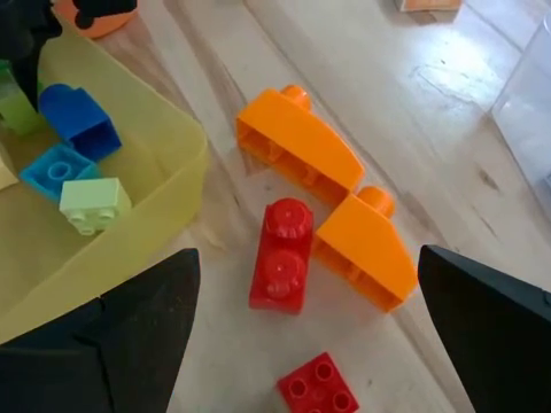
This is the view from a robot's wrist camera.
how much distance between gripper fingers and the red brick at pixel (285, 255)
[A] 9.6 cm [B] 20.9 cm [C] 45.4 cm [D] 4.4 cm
A
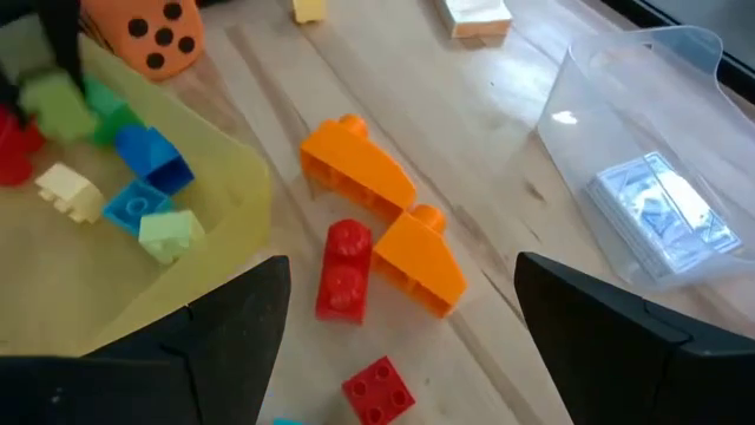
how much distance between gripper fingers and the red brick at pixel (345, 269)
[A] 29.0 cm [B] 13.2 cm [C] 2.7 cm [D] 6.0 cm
B
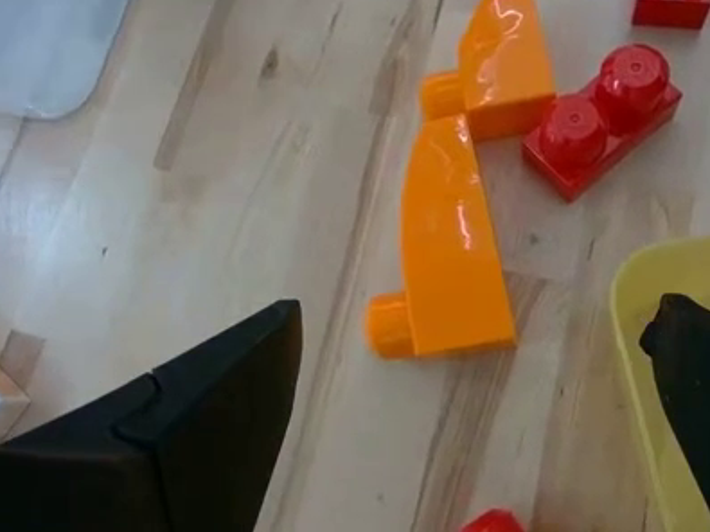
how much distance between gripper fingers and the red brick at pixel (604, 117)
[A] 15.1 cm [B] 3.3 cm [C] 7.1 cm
A
